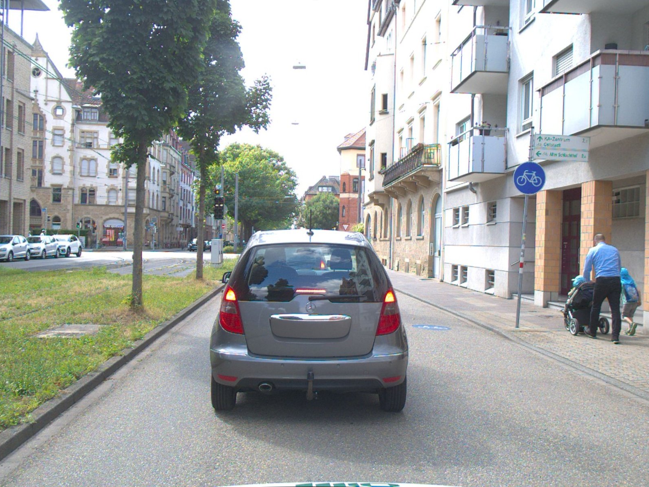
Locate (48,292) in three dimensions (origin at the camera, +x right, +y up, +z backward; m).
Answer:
(-6.92, -1.18, -16.32)

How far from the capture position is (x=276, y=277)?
5.61 meters

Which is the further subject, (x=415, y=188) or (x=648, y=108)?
(x=415, y=188)

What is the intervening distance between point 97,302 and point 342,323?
989 centimetres

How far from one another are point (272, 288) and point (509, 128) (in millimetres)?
15142

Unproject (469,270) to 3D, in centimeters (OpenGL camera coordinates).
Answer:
(509, -90, -2317)

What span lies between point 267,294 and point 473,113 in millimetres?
18830

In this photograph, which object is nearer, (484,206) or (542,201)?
(542,201)

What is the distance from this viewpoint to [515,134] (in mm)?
18825

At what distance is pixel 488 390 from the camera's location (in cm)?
708

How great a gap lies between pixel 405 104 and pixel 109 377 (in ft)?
103

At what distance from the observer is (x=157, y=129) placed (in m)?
11.6

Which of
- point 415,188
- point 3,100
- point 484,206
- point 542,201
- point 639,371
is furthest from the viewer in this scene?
point 3,100

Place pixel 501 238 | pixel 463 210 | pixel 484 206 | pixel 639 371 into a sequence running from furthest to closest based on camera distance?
1. pixel 463 210
2. pixel 484 206
3. pixel 501 238
4. pixel 639 371

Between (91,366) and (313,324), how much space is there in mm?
3082

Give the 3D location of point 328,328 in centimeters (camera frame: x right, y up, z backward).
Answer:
(3, -68, -546)

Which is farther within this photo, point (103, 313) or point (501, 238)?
point (501, 238)

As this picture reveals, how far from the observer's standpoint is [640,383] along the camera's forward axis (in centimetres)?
786

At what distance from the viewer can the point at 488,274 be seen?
2125cm

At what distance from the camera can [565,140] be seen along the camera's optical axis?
40.2ft

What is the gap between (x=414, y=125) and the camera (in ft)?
111

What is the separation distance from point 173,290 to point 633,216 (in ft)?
38.1

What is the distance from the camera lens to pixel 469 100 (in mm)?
23702
